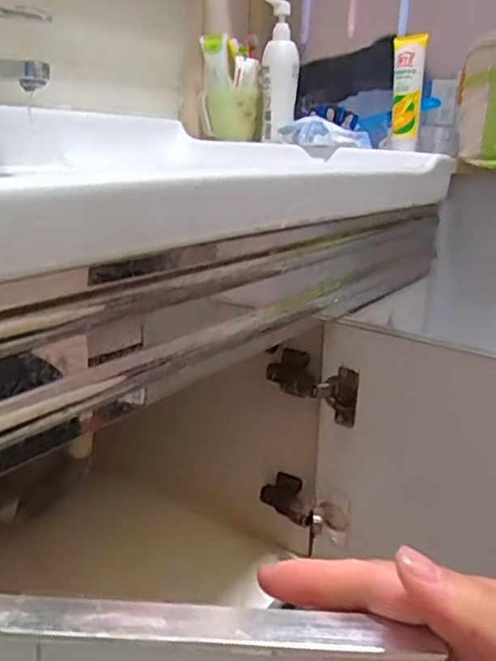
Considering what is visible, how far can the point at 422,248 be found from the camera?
801 millimetres

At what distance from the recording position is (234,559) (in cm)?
75.4

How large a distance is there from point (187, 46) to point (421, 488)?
2.541ft

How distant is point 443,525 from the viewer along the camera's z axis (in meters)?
0.604

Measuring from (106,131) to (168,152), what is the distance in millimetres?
132

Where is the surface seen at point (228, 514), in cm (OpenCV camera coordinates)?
(-2.2, 21.4, 76.4)

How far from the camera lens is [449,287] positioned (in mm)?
863

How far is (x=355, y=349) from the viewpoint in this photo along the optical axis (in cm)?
59.4

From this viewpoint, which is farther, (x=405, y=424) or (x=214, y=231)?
(x=405, y=424)

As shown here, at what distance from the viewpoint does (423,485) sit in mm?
606

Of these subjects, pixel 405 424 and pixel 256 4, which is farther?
pixel 256 4

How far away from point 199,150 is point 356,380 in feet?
1.762

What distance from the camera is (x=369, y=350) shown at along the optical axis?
588mm

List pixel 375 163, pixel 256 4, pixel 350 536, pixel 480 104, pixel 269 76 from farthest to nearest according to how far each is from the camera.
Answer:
1. pixel 256 4
2. pixel 269 76
3. pixel 375 163
4. pixel 480 104
5. pixel 350 536

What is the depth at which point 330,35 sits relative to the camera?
109.8cm

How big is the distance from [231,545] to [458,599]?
587 mm

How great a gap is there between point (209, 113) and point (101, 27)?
21.3 cm

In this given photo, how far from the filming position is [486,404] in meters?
0.543

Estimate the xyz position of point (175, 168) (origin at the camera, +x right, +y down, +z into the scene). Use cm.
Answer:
(-11.5, -25.8, 100.6)

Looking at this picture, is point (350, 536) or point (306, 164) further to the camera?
point (306, 164)

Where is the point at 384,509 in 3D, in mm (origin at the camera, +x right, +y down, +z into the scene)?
(133, 174, 634)

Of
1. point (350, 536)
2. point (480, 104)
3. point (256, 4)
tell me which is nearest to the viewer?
point (350, 536)

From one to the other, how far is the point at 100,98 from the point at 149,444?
20.08 inches
